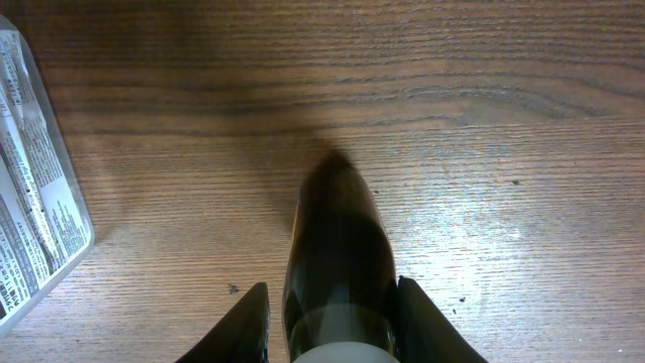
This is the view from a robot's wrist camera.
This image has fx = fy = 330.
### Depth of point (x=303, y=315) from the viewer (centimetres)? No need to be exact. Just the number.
8

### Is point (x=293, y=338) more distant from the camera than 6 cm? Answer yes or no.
Yes

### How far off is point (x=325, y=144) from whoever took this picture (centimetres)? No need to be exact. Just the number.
15

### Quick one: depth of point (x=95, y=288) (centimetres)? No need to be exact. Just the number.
17

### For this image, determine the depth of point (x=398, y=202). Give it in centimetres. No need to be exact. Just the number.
16

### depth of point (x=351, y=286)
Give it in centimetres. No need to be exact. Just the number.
8

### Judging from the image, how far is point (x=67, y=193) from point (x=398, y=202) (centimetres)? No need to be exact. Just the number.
15

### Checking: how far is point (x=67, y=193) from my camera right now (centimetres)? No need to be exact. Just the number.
14

